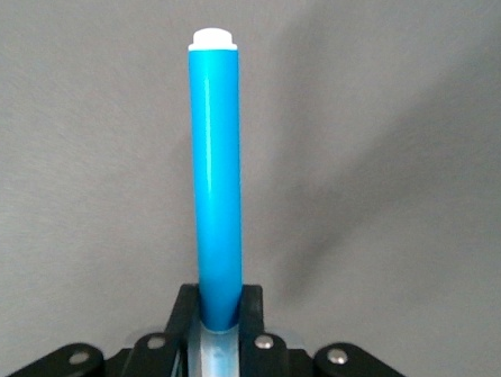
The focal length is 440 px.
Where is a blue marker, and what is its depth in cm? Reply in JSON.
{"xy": [212, 52], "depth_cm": 13.0}
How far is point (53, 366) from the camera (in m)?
0.107
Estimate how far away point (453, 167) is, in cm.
20.6
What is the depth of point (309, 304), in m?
0.218
